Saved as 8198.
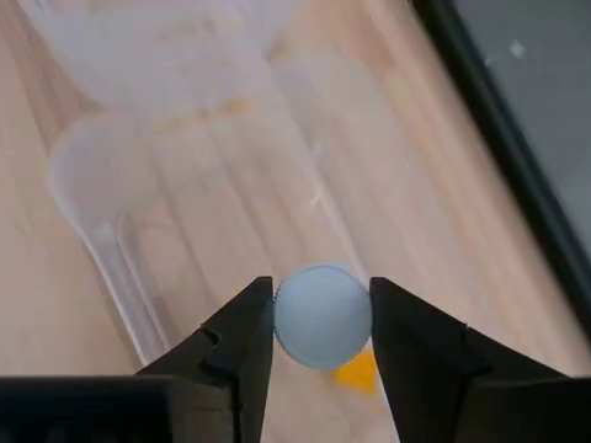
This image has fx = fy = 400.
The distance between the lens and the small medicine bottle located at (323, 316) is 4.2 inches.
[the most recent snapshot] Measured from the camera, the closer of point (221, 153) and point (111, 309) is point (111, 309).
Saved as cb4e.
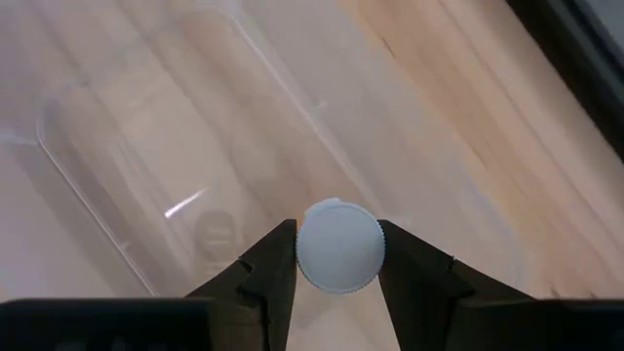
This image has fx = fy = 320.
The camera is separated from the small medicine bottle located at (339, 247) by 3.8 inches.
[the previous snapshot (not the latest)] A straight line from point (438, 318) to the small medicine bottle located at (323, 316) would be 1.4 inches long.
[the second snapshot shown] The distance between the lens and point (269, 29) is 7.0 inches.
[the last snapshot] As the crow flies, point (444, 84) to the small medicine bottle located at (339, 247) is 5.3 inches.
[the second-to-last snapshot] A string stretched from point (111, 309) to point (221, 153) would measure 4.2 inches.
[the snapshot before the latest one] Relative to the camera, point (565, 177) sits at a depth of 12.2 inches.
